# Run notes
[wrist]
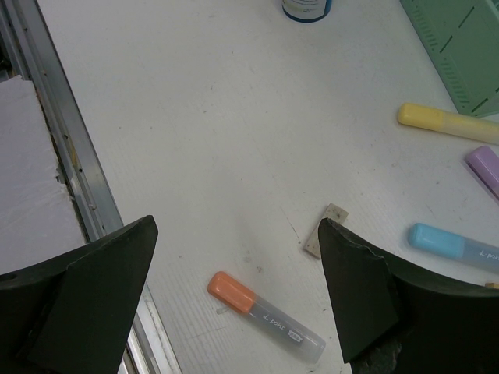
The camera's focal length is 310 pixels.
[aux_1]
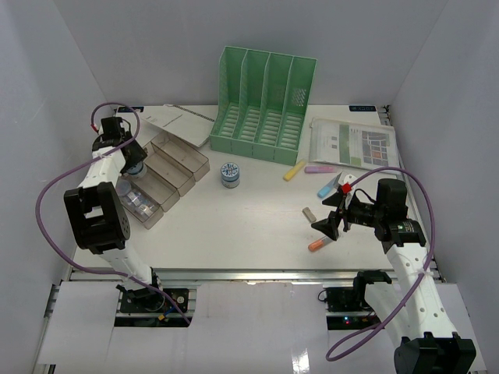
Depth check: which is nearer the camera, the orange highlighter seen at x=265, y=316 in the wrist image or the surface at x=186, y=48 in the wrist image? orange highlighter seen at x=265, y=316 in the wrist image
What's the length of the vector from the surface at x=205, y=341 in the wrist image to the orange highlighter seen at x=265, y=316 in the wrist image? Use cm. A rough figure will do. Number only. 6
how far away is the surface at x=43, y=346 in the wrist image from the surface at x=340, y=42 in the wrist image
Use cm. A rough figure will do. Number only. 41
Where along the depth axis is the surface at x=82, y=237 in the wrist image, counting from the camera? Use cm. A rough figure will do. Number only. 32
